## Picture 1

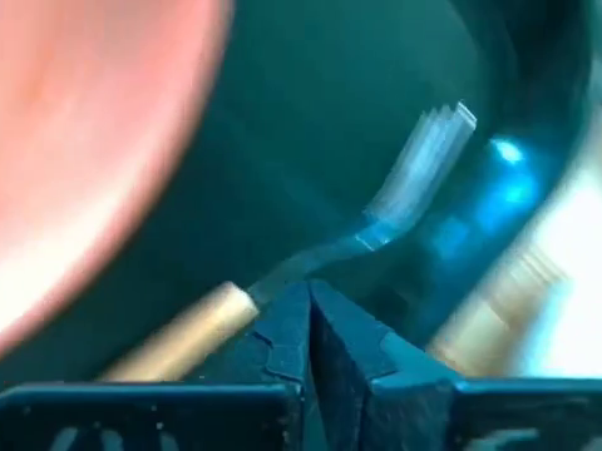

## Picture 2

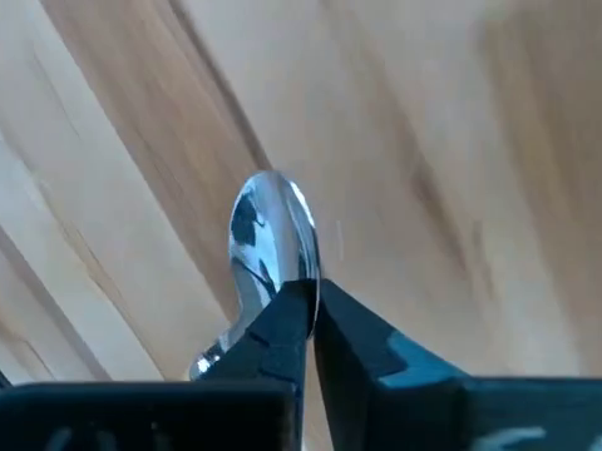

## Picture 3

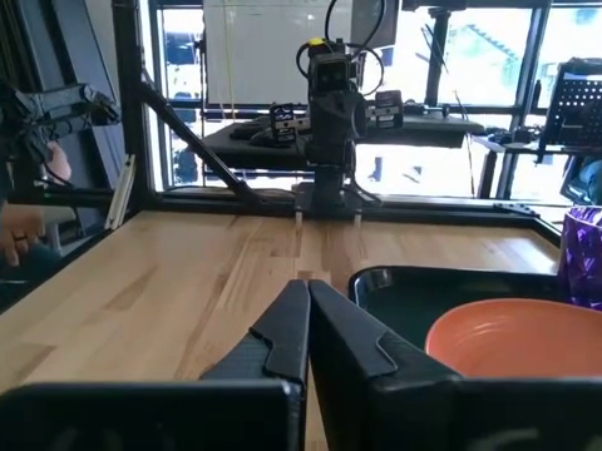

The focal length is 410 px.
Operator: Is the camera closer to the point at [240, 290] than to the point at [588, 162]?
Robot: yes
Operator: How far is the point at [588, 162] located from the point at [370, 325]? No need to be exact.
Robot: 343 cm
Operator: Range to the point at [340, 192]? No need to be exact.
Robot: 75 cm
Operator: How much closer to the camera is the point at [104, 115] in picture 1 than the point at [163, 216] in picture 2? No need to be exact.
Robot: 4 cm
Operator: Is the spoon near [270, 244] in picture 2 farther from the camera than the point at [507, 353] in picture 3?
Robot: no
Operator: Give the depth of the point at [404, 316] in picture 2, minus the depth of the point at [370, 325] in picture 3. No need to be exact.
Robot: 5 cm
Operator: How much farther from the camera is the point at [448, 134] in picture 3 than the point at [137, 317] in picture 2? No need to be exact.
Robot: 91 cm
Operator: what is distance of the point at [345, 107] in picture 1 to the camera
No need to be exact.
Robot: 15 cm
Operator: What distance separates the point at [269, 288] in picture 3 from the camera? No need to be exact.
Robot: 51 cm
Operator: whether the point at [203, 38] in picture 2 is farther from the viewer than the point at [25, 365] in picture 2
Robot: no
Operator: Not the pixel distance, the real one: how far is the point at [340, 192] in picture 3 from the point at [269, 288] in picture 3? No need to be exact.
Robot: 30 cm
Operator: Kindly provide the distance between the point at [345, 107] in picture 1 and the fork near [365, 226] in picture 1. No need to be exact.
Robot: 4 cm
